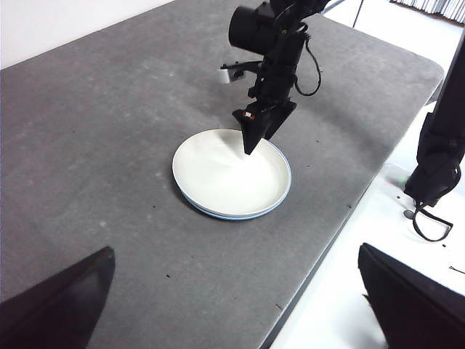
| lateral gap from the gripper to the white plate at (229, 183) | Left 1.5 cm |
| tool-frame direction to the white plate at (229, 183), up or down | Down |
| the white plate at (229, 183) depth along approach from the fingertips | 42.5 cm |
